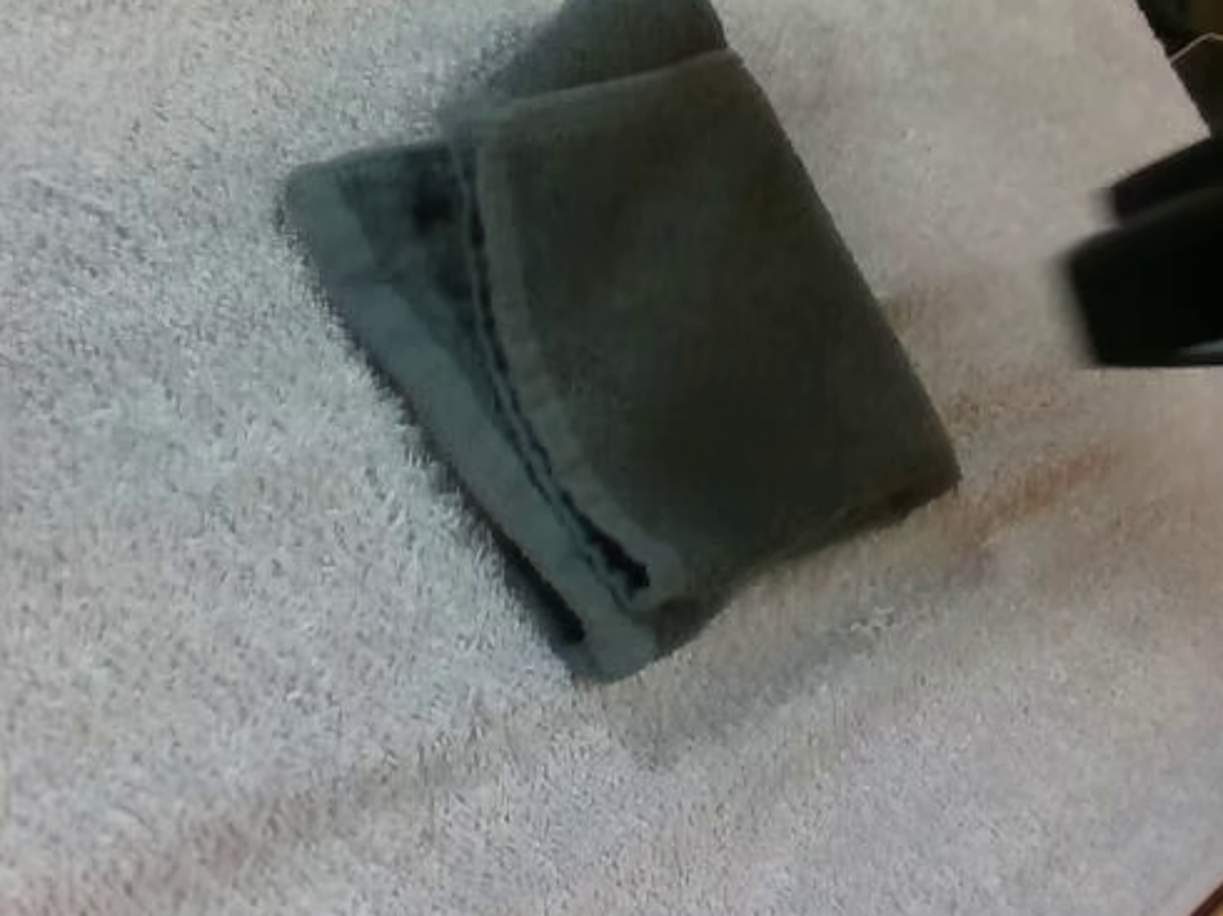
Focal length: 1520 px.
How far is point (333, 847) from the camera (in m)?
0.296
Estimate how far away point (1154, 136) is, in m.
0.609
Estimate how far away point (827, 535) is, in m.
0.407
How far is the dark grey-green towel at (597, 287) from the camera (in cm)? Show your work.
Physical span ≈ 14.0 cm
Opposite edges: (483, 90), (761, 567)
Span in the image = √((761 - 483)² + (567 - 90)²) = 552 px
Distance from the camera = focal length × physical span / span in the image = 1520 × 14.0 / 552 = 38.6 cm
